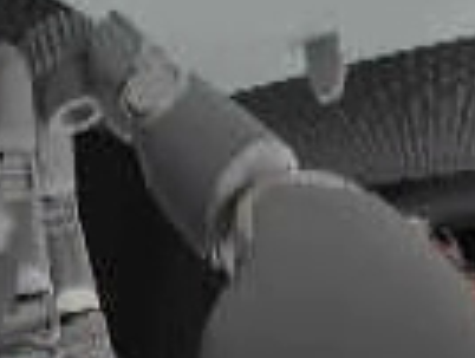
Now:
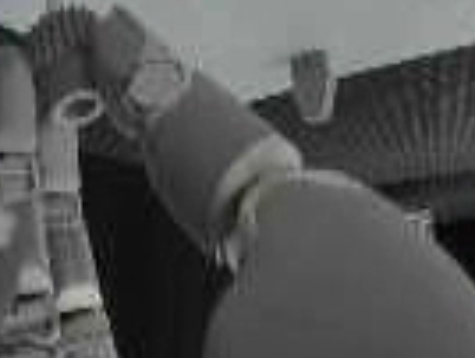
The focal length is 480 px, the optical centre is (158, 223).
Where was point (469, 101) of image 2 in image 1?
[469, 96]
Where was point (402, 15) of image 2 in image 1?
[409, 4]
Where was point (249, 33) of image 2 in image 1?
[269, 16]
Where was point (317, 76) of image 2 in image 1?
[331, 58]
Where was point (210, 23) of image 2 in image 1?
[235, 2]
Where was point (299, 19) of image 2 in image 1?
[319, 0]
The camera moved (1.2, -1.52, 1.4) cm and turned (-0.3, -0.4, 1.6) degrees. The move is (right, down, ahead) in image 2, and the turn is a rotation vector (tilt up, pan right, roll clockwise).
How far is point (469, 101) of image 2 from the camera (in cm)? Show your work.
Match in image 1: (469, 96)
Lens distortion: too large to triangulate
Depth ≈ 29.6 cm
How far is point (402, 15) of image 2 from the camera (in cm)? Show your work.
Match in image 1: (409, 4)
Lens distortion: too large to triangulate
Depth ≈ 18.0 cm
